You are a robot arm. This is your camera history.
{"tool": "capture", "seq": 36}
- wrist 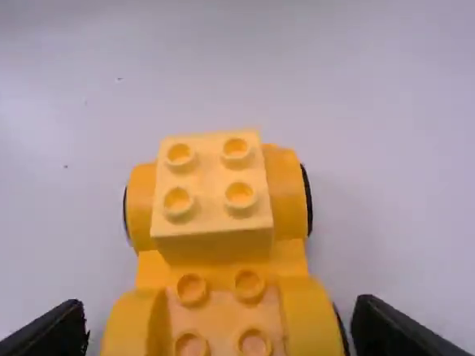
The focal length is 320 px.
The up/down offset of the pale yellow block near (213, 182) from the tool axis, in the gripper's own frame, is four centimetres up.
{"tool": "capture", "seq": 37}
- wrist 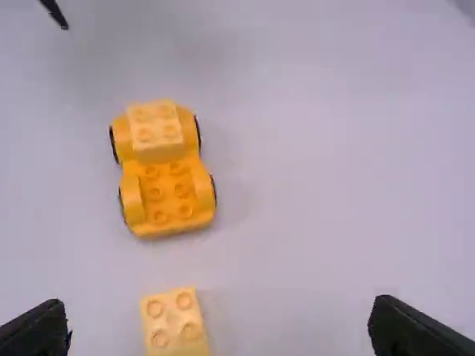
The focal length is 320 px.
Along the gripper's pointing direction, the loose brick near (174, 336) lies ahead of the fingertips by five centimetres.
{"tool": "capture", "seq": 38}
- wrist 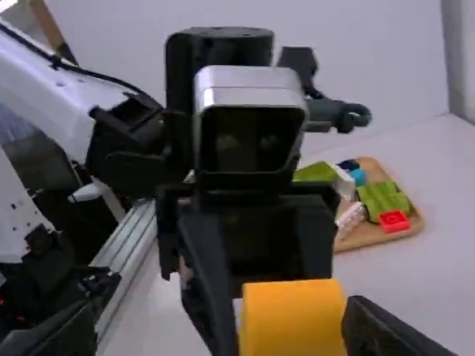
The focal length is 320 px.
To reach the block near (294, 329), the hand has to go right.
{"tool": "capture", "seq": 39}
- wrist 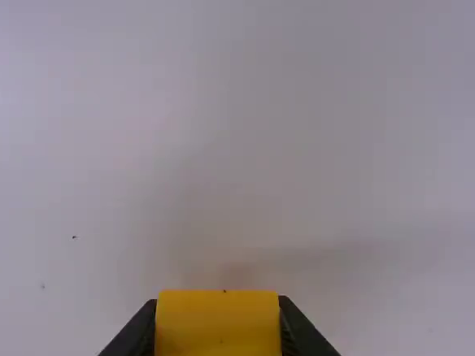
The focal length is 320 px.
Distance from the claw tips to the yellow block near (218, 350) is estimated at two centimetres.
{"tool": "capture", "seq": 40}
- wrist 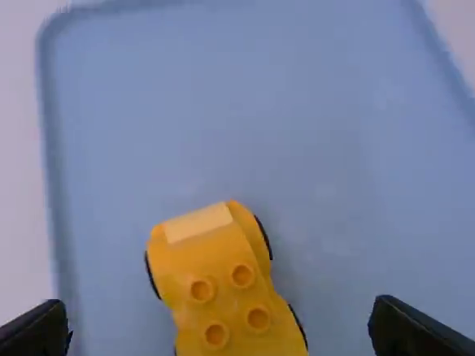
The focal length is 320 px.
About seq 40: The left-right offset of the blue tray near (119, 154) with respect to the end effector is six centimetres left.
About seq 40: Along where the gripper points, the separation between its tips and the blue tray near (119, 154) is twelve centimetres.
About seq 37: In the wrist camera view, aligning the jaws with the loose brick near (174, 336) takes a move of two centimetres left and seven centimetres down.
